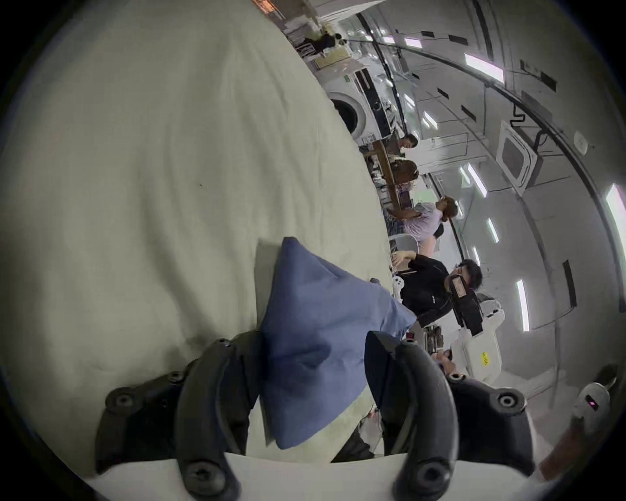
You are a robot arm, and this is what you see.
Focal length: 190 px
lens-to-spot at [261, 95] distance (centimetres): 14
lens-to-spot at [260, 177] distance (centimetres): 13
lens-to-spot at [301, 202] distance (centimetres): 18
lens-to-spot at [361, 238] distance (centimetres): 39
